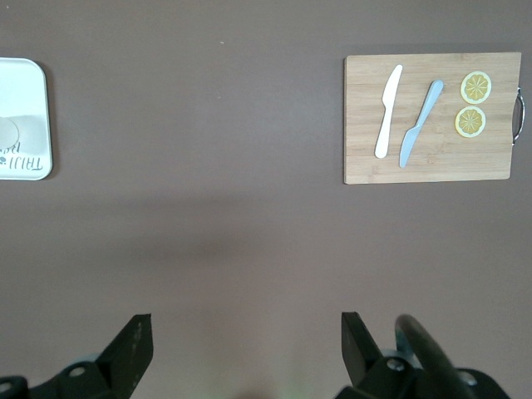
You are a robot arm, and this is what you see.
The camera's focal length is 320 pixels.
How broad is the wooden cutting board (metres)? Leave out the unit.
0.330

